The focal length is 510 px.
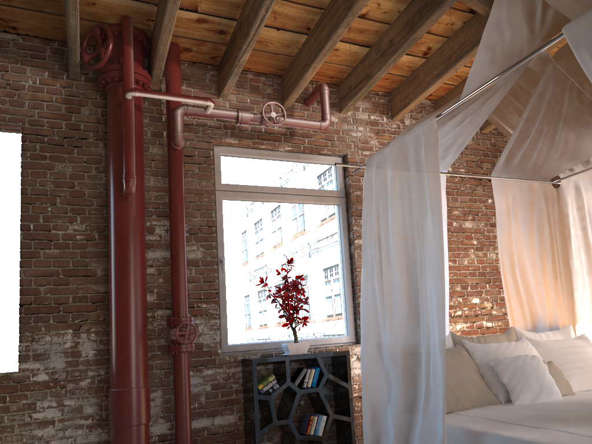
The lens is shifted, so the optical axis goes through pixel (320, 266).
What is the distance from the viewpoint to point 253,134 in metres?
4.51

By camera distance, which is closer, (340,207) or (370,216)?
(370,216)

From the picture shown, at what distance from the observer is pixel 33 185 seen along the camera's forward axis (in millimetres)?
3723

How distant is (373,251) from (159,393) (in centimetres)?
200

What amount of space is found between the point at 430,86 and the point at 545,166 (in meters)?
1.31

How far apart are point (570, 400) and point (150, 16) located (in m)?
3.89

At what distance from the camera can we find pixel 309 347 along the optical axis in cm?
454

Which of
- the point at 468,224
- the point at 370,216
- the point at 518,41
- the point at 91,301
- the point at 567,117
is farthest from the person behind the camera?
the point at 468,224

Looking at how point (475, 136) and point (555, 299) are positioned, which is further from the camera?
point (475, 136)

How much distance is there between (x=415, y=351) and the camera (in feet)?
9.55

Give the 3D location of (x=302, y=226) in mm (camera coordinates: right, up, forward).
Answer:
(-179, 365, 4681)

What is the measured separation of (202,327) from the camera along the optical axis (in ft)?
13.4

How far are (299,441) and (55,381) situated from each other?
183cm

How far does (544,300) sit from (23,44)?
4.40 meters

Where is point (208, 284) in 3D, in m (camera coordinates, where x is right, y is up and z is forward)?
(-0.92, -0.15, 4.15)

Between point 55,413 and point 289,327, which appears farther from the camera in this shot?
point 289,327

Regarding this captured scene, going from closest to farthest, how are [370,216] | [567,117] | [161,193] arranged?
1. [370,216]
2. [567,117]
3. [161,193]

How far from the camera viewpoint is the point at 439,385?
259 centimetres

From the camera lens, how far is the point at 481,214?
18.0ft

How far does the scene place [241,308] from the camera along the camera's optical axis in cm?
433

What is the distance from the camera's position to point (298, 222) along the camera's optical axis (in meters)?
4.67

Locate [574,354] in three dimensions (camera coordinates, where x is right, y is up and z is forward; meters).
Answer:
(1.77, -0.62, 3.57)

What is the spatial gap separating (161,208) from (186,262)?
536 millimetres
